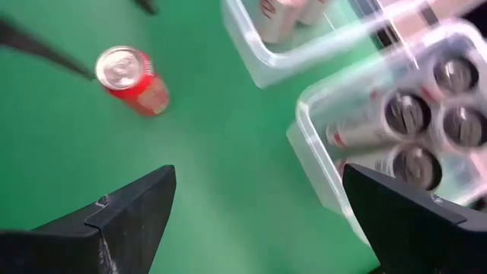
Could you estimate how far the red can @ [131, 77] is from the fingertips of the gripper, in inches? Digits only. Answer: 9.5
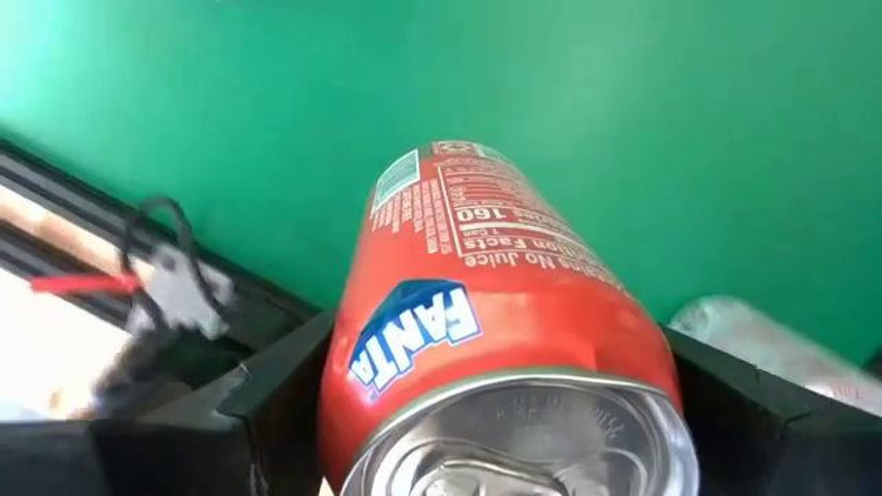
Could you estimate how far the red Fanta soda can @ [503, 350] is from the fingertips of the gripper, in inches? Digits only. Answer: 2.0
